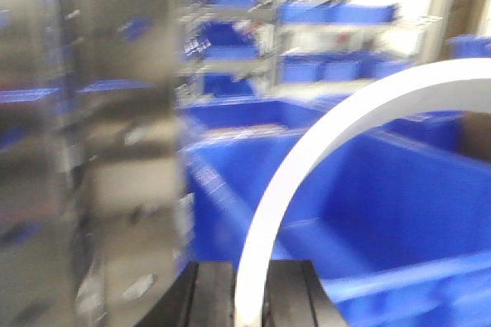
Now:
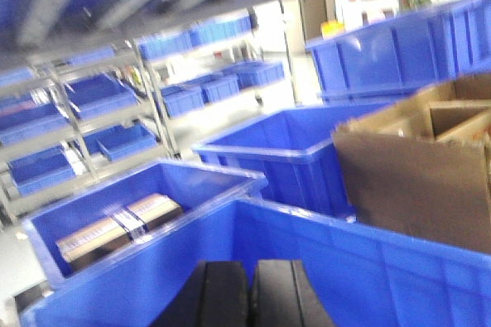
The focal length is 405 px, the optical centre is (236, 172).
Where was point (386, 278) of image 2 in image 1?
[487, 212]
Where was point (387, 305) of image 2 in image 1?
[478, 237]
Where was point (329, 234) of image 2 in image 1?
[445, 170]
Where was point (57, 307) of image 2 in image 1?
[206, 154]
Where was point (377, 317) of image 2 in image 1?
[462, 247]
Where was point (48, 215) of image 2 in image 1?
[184, 109]
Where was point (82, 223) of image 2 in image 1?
[206, 126]
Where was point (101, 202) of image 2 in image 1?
[226, 115]
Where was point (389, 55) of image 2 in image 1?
out of view
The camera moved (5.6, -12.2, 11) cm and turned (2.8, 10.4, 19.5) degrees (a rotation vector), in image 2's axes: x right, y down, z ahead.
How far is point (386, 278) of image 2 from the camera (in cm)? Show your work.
Same point in image 1: (487, 212)
Lens distortion: small
With the camera's turn undone = (487, 212) rotated by (-2.8, -10.4, -19.5) degrees = (398, 160)
Disparity in y = 160 - 278 = -118 px
Pixels from centre = 160 - 172 = -12 px
Depth = (focal length · move down - pixels from centre · move ahead) / disparity = (405 · (-12.2) - (-12) · 11) / (-118) = (-4941 - (-132)) / (-118) = -4809 / (-118) = 40.8 cm
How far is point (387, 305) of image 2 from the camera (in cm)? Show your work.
Same point in image 1: (478, 237)
Lens distortion: small
With the camera's turn undone = (478, 237) rotated by (-2.8, -10.4, -19.5) degrees = (399, 184)
Disparity in y = 184 - 305 = -121 px
Pixels from centre = 184 - 172 = 12 px
Depth = (focal length · move down - pixels from centre · move ahead) / disparity = (405 · (-12.2) - 12 · 11) / (-121) = (-4941 - 132) / (-121) = -5073 / (-121) = 41.9 cm
